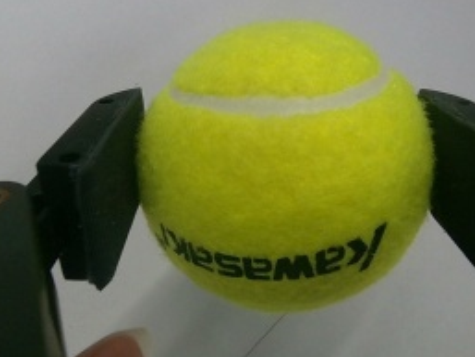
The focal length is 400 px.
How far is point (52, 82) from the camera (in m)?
0.192
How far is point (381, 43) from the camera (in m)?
0.226
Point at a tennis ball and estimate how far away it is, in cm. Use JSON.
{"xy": [283, 158], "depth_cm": 7.8}
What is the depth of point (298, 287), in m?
0.087
